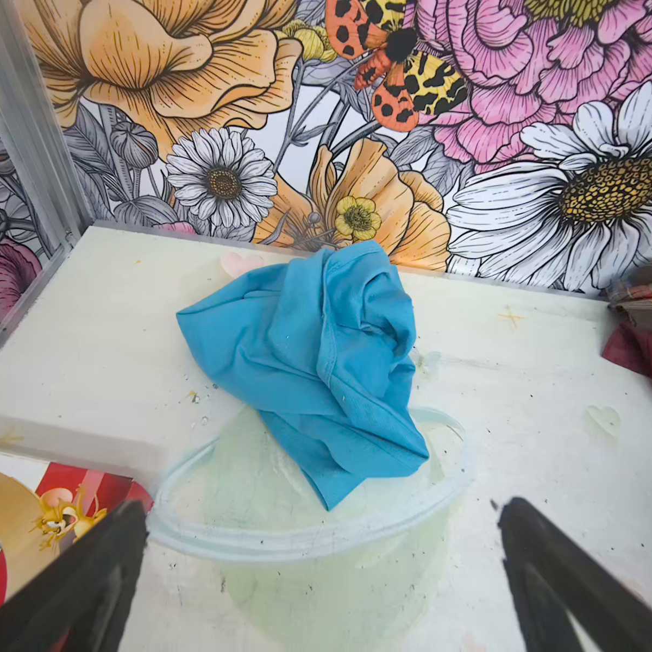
The gap from the gripper tips to the cloth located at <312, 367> is around 21cm.
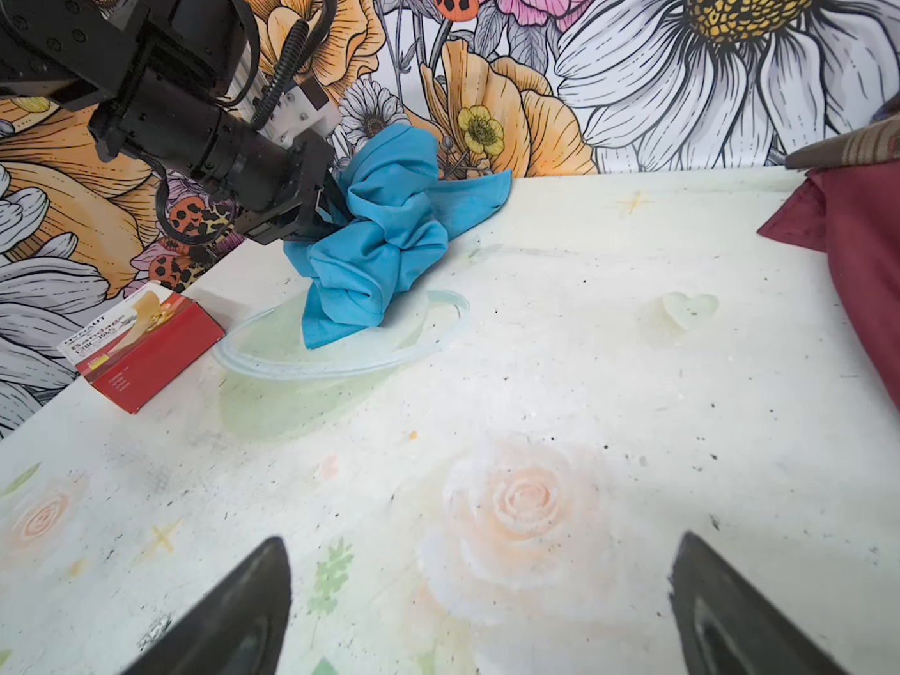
The gap from the gripper tips to the cloth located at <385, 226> is around 31cm.
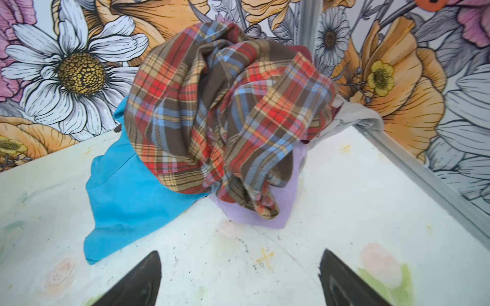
The gap from the gripper tips to the pale lilac cloth located at <285, 201> is around 16cm.
